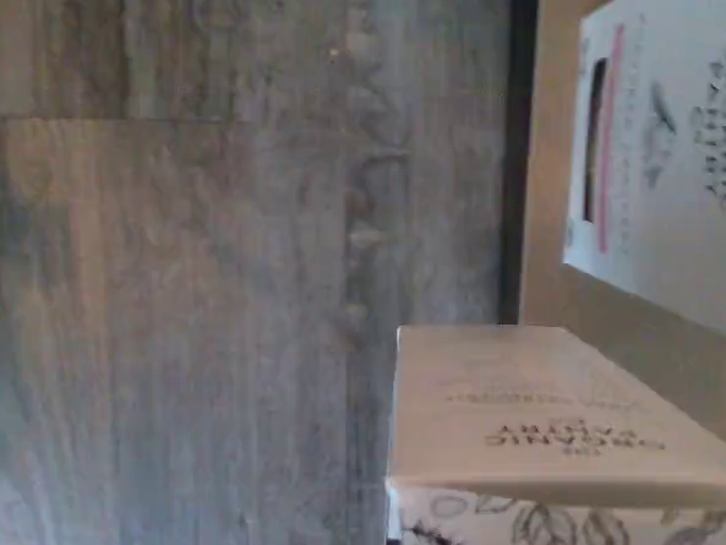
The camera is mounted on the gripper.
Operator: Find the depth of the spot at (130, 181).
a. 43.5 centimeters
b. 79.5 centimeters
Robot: a
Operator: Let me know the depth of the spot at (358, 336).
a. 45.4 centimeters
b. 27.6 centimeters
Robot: a
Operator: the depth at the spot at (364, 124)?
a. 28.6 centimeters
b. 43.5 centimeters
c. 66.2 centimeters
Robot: b
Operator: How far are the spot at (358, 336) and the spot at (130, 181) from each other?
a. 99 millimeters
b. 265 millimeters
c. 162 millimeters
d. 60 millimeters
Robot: c
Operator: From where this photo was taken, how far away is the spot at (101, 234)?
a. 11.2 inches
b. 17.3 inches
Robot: b
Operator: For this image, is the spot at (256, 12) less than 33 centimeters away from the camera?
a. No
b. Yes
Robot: a
